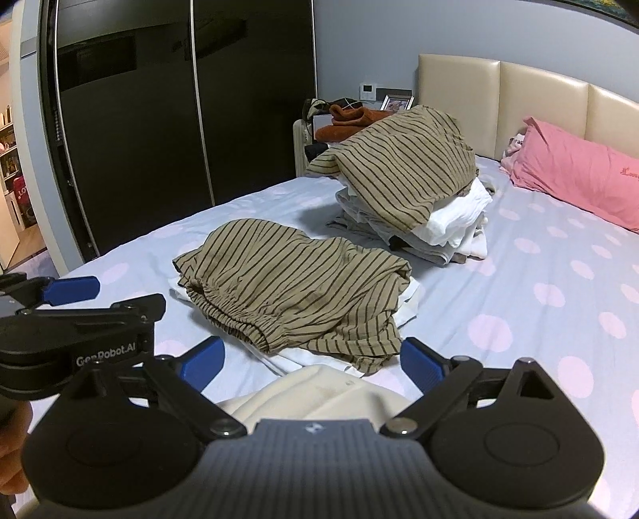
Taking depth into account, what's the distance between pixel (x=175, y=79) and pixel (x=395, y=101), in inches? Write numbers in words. forty-nine inches
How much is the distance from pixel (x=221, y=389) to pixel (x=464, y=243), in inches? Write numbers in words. seventeen inches
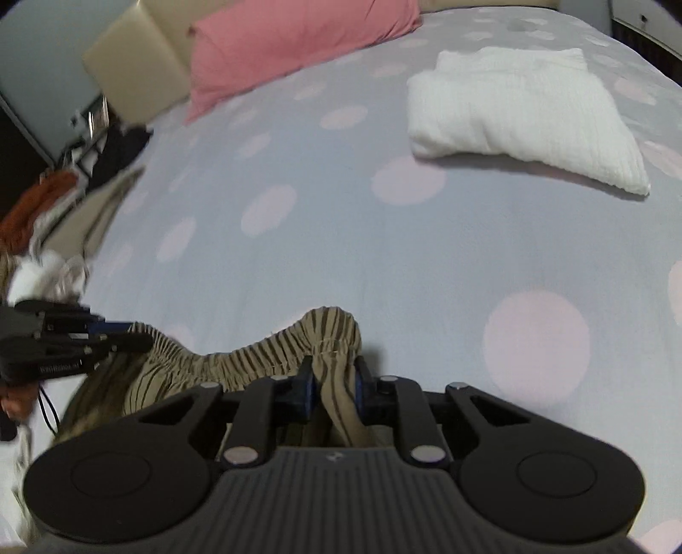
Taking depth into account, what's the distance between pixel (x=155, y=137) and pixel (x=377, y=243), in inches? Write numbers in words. thirty-nine inches
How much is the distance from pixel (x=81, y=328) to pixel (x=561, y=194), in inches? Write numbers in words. seventeen inches
